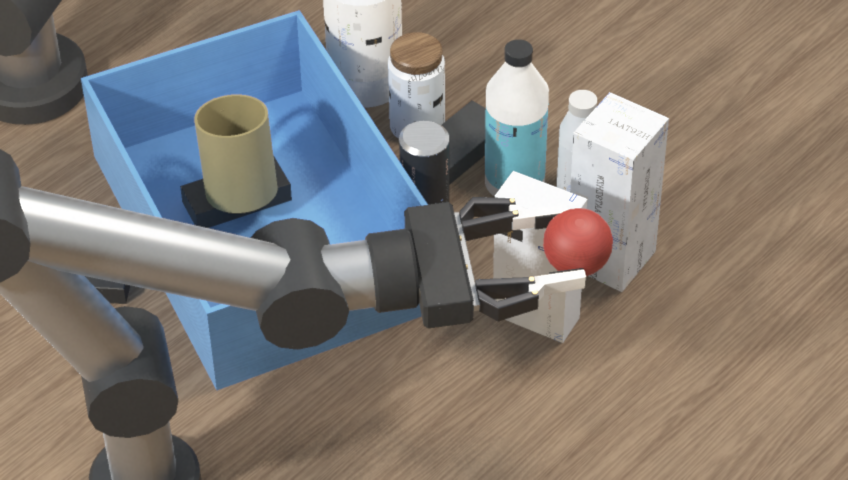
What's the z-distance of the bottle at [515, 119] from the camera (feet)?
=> 7.6 ft
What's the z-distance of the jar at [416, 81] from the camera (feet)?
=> 7.8 ft
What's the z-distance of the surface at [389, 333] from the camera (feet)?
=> 7.4 ft
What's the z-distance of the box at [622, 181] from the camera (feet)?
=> 7.2 ft
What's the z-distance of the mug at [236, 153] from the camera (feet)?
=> 7.5 ft
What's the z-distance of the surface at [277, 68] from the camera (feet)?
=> 8.1 ft
